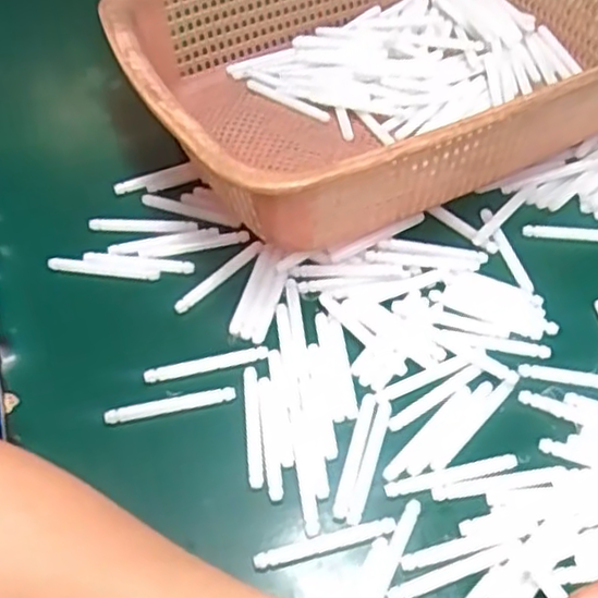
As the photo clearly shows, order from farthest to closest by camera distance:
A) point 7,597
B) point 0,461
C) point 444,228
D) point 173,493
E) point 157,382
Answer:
1. point 444,228
2. point 157,382
3. point 173,493
4. point 0,461
5. point 7,597

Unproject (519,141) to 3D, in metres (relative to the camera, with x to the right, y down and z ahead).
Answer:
(0.111, -0.080, 0.376)

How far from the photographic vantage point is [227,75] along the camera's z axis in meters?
0.482

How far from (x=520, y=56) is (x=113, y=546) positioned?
0.376m

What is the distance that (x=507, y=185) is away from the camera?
0.419 meters

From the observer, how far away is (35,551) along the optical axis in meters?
0.265

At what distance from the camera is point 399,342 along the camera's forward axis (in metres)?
0.360

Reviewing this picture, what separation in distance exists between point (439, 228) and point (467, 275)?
0.111 feet

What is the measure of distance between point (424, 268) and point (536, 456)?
109 millimetres

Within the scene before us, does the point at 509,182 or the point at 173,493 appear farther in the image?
the point at 509,182

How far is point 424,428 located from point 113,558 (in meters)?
0.142

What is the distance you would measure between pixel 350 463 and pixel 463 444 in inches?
1.98

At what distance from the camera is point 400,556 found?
0.305 meters

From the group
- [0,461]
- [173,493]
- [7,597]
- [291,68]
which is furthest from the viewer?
[291,68]

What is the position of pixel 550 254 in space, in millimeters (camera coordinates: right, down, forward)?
(133, -24, 393)

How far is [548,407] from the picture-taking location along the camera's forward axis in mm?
339

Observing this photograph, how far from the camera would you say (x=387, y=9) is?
0.502 meters

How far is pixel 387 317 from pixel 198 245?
0.110 m

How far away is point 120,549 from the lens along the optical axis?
0.268 metres

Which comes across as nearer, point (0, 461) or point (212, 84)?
point (0, 461)

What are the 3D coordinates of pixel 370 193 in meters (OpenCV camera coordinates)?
(0.034, -0.050, 0.355)

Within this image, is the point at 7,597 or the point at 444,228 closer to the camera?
the point at 7,597

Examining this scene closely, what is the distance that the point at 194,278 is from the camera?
0.394 metres
